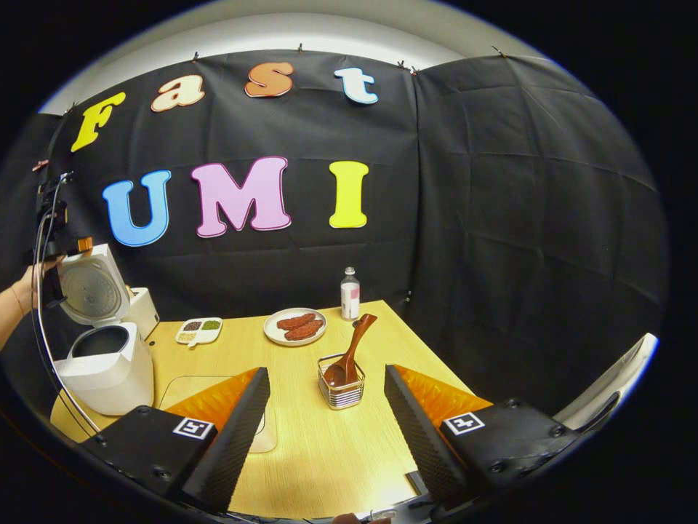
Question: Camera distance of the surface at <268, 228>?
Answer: Roughly 80.3 cm.

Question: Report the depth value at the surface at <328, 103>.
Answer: Roughly 72.9 cm.

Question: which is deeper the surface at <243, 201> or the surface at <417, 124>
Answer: The surface at <417, 124>.

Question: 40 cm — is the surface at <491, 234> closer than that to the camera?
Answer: No.

